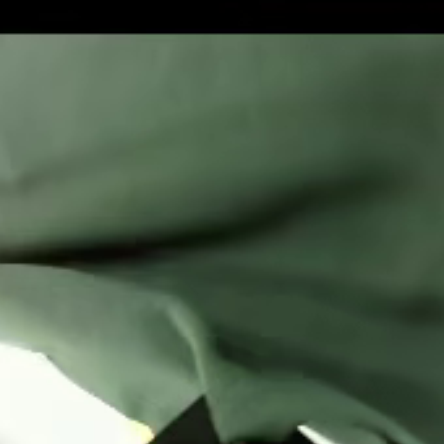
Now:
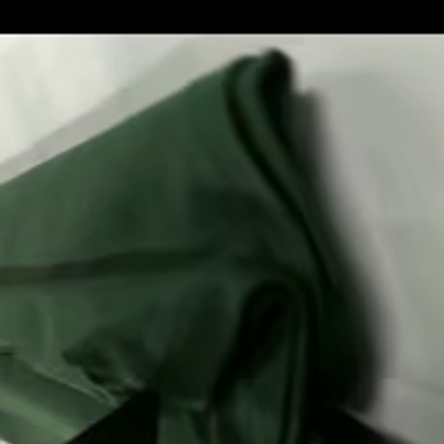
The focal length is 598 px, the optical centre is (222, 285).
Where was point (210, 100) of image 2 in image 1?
out of view
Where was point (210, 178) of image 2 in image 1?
out of view
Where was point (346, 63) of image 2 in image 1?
out of view
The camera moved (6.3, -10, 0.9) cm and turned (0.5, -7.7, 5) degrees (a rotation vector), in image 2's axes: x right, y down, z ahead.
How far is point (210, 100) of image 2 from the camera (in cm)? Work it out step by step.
In image 1: out of view, so can't triangulate
Depth by eye: about 15.0 cm
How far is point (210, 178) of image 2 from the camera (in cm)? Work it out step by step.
In image 1: out of view, so can't triangulate
Depth by eye: about 15.7 cm
